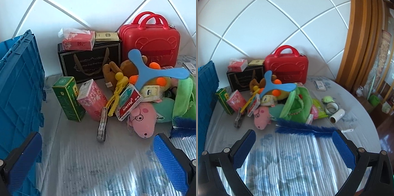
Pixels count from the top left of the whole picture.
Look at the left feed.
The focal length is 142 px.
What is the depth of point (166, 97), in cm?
44.4
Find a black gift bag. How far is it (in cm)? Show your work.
Pixel: (90, 59)
Edges: (60, 64), (120, 60)
Size in pixels = √((120 − 60)² + (64 − 60)²) = 60 px
Physical size ≈ 26.1 cm
Depth = focal length × physical size ÷ size in pixels = 142 × 26.1 ÷ 60 = 61.8 cm
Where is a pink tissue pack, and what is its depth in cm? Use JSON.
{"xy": [93, 100], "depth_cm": 43.7}
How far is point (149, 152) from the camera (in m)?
0.38
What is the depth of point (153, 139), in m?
0.42
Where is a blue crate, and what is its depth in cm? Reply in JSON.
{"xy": [0, 103], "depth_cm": 20.7}
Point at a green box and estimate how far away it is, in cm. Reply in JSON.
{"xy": [69, 99], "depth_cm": 42.6}
